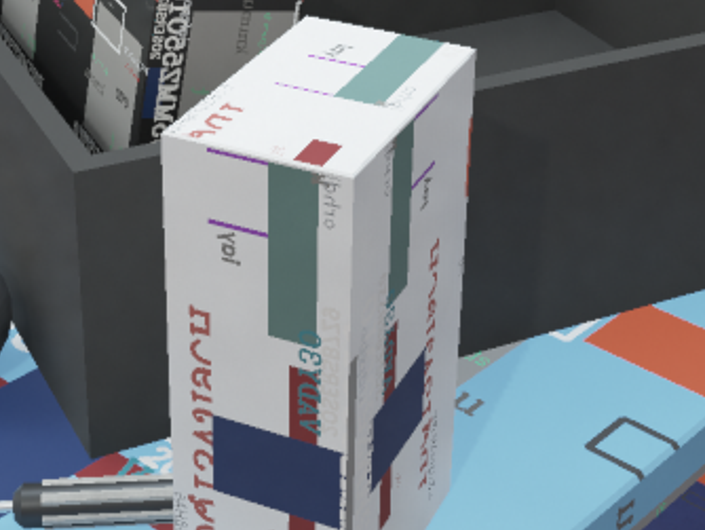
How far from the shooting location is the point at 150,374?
24.29 inches

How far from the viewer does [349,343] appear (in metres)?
0.47

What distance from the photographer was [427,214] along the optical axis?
51.4cm

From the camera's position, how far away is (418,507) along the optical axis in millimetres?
579

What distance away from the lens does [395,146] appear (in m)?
0.47

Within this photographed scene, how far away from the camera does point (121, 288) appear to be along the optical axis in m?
0.59

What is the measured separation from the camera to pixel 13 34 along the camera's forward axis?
2.466 ft

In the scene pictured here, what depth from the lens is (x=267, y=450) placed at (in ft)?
1.67

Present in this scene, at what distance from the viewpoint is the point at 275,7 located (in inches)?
24.65

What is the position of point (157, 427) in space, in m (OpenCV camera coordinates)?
(-0.073, 0.060, 0.630)
